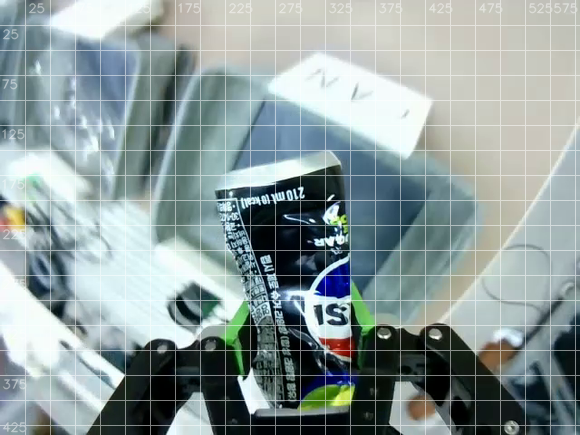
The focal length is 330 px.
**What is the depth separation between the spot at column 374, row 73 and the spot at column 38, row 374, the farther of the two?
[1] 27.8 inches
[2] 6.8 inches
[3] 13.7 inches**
[3]

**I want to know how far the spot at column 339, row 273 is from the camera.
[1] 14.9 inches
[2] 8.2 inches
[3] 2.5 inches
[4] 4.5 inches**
[4]

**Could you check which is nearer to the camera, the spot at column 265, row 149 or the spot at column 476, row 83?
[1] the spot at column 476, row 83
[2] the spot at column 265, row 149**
[1]

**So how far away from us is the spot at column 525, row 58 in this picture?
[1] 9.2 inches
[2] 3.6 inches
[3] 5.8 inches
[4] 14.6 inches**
[1]

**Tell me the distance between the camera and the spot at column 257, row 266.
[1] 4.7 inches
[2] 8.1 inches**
[1]

